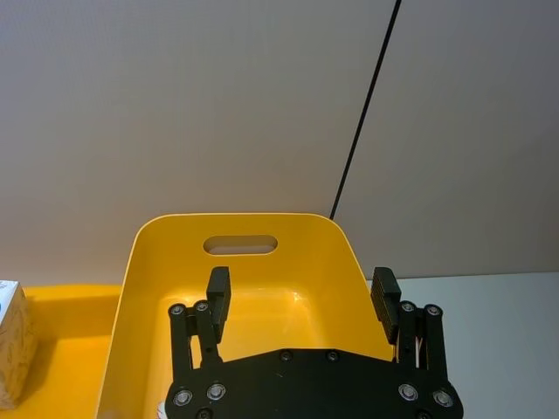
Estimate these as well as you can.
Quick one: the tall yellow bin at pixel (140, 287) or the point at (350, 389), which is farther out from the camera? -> The tall yellow bin at pixel (140, 287), it's more distant.
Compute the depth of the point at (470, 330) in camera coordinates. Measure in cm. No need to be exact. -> The point at (470, 330) sits about 43cm away.
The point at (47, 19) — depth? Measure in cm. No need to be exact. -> It's roughly 22cm from the lens.
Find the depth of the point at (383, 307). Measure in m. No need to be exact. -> Around 0.16m.
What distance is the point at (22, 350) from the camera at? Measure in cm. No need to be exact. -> 29cm, roughly.
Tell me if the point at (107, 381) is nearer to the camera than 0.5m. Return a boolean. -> True
